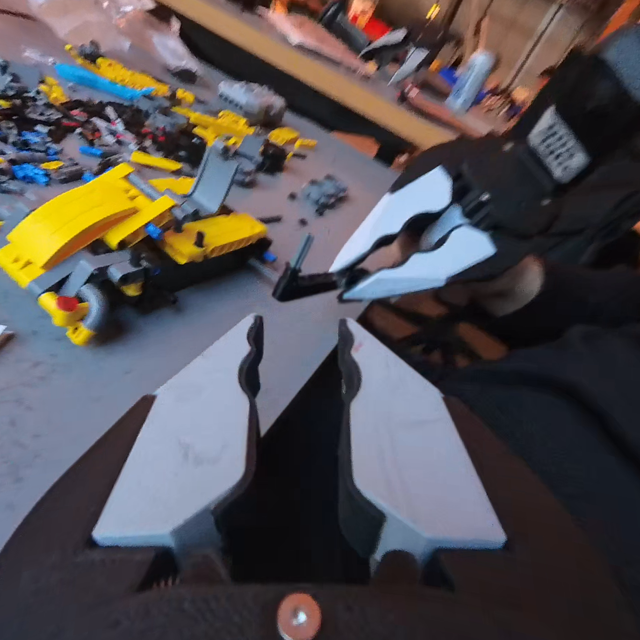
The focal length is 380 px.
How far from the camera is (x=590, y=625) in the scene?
0.165 feet

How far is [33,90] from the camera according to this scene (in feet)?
1.126

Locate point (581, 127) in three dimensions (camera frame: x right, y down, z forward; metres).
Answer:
(0.137, -0.099, 0.217)

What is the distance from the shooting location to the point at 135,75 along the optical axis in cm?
47.9

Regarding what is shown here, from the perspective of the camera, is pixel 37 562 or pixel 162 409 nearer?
pixel 37 562

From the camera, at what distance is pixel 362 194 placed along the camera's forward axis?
0.505 m

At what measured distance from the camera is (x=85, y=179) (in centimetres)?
27.1

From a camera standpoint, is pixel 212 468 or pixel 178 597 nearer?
pixel 178 597

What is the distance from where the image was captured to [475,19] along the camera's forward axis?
5.521m

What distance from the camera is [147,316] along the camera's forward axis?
19.7 cm

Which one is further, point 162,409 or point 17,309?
point 17,309

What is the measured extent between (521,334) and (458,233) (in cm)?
19.4

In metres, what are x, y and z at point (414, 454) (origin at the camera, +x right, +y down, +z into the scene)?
(0.020, 0.028, 0.077)

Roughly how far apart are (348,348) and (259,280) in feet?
0.539

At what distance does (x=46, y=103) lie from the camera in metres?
0.323

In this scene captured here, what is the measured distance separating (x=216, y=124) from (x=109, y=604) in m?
0.480

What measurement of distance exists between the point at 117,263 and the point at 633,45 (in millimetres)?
247
